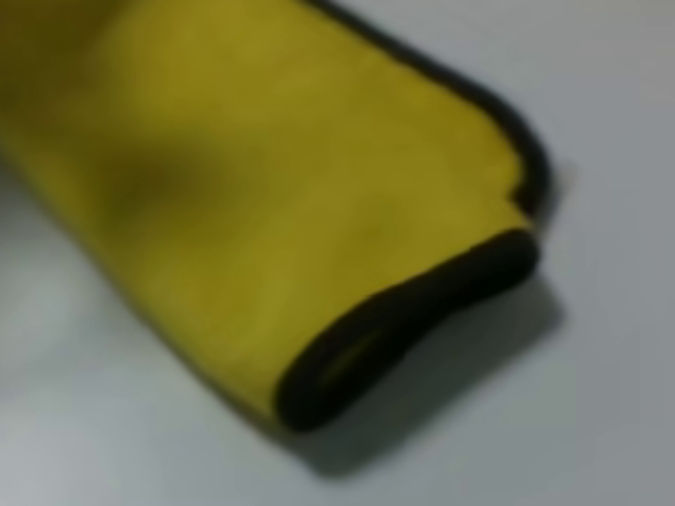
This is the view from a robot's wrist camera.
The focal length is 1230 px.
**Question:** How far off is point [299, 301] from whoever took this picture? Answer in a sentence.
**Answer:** Point [299, 301] sits about 417 millimeters away.

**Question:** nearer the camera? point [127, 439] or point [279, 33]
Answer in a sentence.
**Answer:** Pretty sure it's point [127, 439].

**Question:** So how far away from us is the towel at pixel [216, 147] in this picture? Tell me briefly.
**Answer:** Close to 466 millimeters.

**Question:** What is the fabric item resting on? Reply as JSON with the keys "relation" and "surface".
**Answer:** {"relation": "on", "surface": "plain light grey surface"}

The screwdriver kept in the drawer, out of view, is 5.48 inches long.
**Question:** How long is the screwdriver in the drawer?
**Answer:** 5.48 inches

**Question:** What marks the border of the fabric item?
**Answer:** It has a thick, dark trim running along its edge.

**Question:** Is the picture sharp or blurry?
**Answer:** Blurry, out of focus

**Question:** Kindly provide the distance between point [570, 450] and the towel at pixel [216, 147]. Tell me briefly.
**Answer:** Approximately 170 millimeters.

